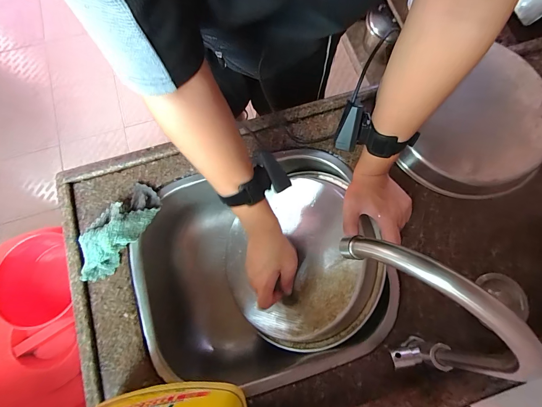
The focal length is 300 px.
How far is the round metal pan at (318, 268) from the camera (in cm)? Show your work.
Edges: (305, 171), (305, 353)
Physical size ≈ 31.5 cm
Apparent size = 353 - 171 = 182 px
Depth = focal length · physical size / apparent size = 300 · 31.5 / 182 = 51.9 cm
